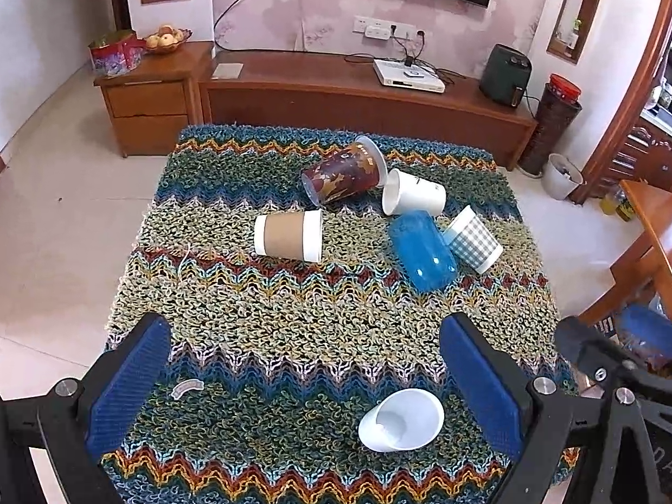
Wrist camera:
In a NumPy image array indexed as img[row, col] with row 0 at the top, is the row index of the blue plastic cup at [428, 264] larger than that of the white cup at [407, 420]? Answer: No
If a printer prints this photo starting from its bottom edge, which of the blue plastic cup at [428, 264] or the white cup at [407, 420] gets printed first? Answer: The white cup
